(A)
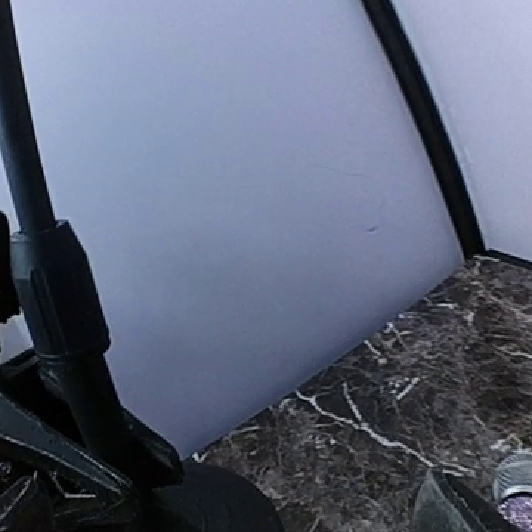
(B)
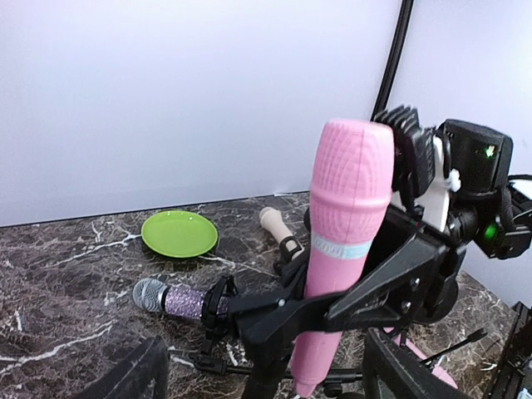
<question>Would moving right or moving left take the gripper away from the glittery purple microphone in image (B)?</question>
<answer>Right</answer>
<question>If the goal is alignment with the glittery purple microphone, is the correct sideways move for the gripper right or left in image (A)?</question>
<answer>Right</answer>
